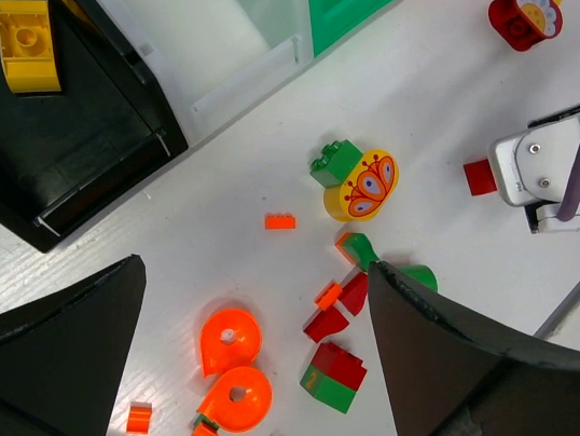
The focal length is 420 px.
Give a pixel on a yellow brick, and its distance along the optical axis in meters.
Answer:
(28, 44), 0.271 meters

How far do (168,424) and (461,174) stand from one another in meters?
0.34

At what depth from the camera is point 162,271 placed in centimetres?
31.7

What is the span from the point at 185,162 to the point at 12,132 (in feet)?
0.40

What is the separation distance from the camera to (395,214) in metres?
0.39

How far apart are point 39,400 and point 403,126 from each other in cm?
36.6

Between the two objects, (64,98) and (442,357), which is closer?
(442,357)

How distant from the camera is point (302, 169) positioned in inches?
14.06

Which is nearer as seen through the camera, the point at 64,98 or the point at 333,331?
the point at 64,98

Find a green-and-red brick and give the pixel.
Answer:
[334,378]

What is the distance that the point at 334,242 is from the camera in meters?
0.36

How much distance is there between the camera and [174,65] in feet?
1.06

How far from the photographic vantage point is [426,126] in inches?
15.70

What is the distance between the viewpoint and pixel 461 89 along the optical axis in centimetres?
41.4

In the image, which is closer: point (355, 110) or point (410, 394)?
point (410, 394)

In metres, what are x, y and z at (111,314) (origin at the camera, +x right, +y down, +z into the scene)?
(-0.051, 0.028, 0.118)

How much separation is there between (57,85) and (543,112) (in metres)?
0.46

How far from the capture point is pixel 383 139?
38.3 centimetres

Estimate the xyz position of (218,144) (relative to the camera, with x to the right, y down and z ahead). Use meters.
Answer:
(-0.057, -0.059, 0.334)
